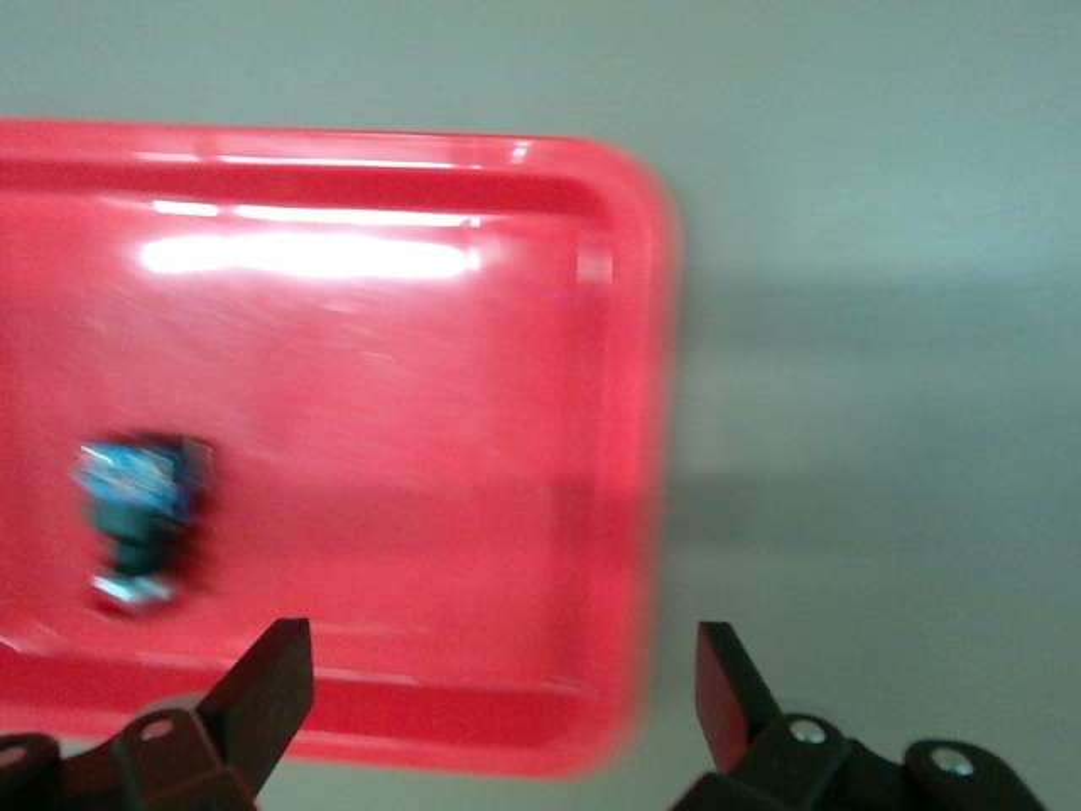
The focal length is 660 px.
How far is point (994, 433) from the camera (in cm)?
27.6
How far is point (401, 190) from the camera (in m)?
0.254
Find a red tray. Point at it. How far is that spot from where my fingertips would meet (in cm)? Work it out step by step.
Where the fingertips would meet: at (504, 660), depth ≈ 16.4 cm
Red tray: at (336, 252), depth ≈ 27.3 cm
Forward = object depth - fingertip depth = 27.3 - 16.4 = 10.9 cm
Right of the fingertips ≈ -7.7 cm
Down from the fingertips ≈ -12.9 cm
Total distance = √(forward² + right² + down²) = √(10.9² + (-7.7)² + (-12.9)²) = 18.6 cm
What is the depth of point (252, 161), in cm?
24.0
